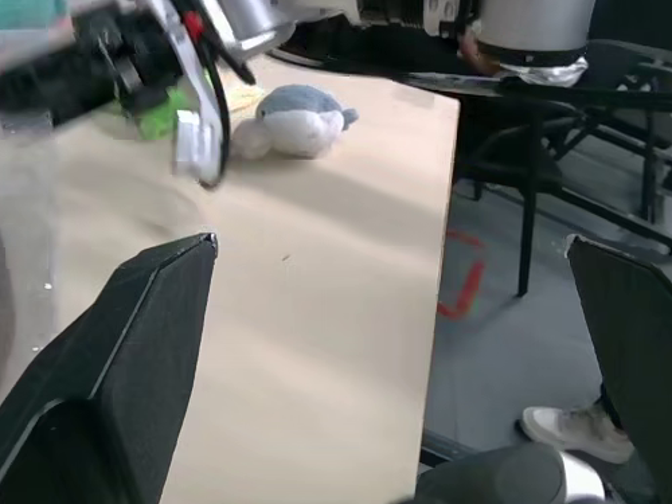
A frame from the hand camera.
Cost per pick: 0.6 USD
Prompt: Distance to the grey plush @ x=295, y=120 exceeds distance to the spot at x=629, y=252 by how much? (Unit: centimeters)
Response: 40.1 cm

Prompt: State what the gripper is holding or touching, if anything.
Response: The gripper's jaws are open and holding nothing.

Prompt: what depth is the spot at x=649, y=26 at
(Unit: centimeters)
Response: 24.8 cm

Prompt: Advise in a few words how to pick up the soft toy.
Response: Squeeze its body gently.

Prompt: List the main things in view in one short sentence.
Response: There is a table, a grey and white plush toy, parts of a robot arm, black furniture legs, a white shoe and black gripper jaws.

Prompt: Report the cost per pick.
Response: The cost per pick is 0.6 USD.

